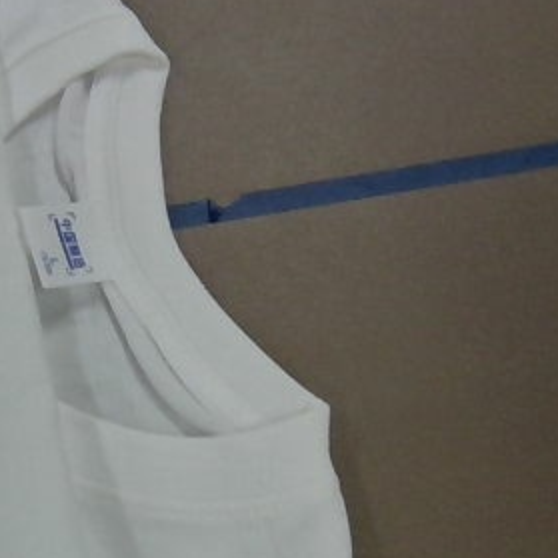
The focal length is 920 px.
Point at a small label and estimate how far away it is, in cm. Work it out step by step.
Pixel: (63, 233)
Opposite edges: (28, 248), (102, 240)
Apparent span = √((102 − 28)² + (248 − 240)²) = 74 px
Actual span ≈ 2.5 cm
Depth = focal length × actual span / apparent span = 920 × 2.5 / 74 = 31.1 cm
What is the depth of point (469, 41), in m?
0.359
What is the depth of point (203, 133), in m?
0.337
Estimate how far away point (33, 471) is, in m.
0.272
